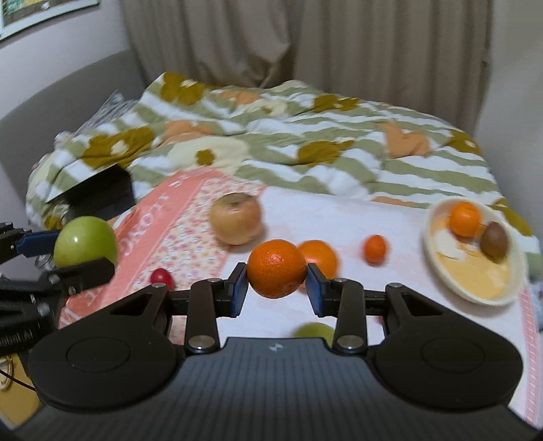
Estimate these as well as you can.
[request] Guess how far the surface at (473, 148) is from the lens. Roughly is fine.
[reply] 858 mm
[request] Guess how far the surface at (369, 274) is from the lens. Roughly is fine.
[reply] 303 mm
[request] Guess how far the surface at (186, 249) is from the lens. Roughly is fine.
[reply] 344 mm
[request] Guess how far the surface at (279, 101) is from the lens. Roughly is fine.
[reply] 1116 mm
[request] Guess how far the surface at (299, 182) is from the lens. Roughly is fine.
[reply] 676 mm
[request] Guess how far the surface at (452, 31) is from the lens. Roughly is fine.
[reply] 834 mm
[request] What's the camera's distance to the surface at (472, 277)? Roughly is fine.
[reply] 270 mm
